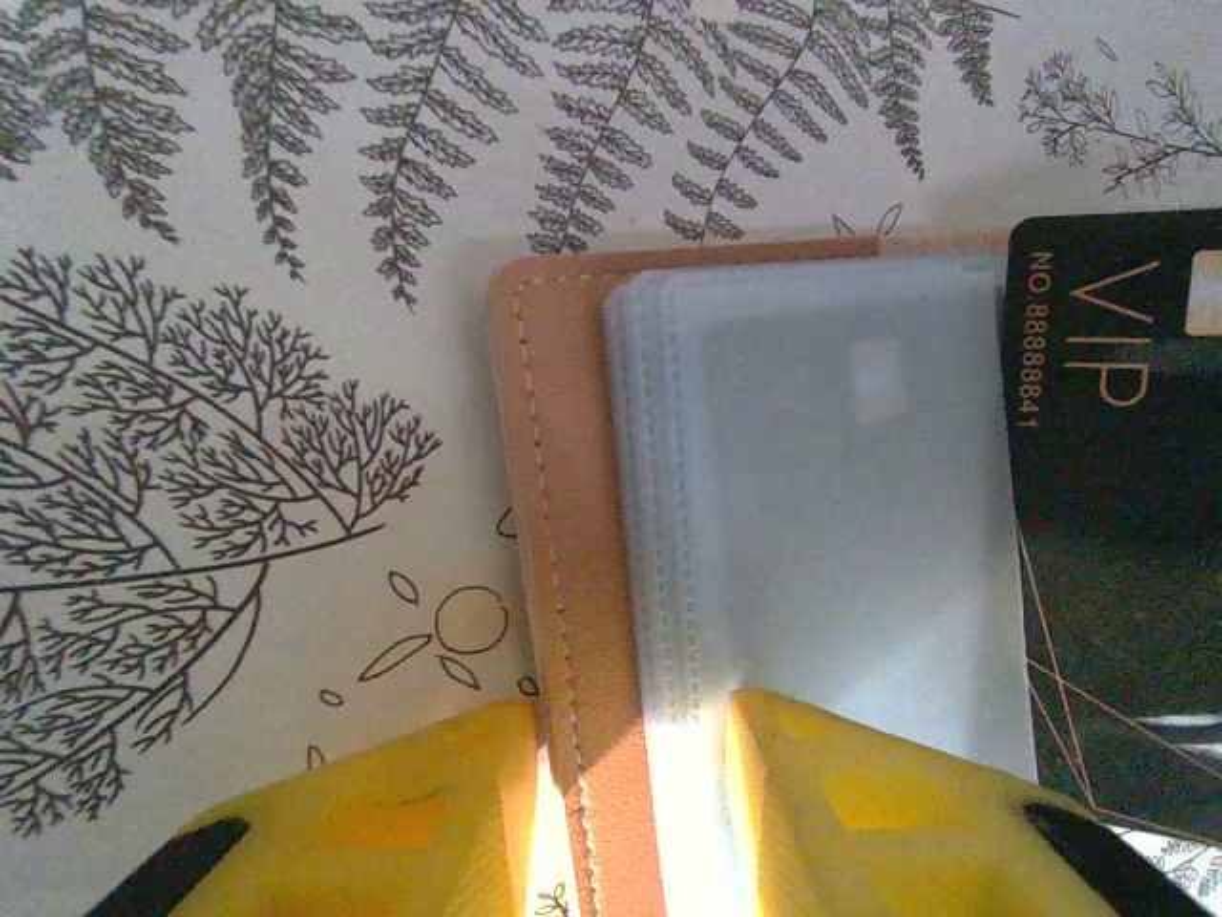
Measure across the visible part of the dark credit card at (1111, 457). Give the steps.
Physical size ≈ 8.4 cm
Endpoints: (1111, 214), (1111, 814)
Size in pixels = 814 - 214 = 600 px
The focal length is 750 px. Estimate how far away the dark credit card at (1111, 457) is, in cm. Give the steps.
Distance = focal length · physical size / size in pixels = 750 · 8.4 / 600 = 10.5 cm
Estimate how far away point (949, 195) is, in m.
0.12
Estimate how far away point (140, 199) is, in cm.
7.8
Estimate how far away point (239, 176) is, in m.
0.08
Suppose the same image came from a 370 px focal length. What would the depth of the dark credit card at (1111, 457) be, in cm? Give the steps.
Distance = focal length · physical size / size in pixels = 370 · 8.4 / 600 = 5.2 cm
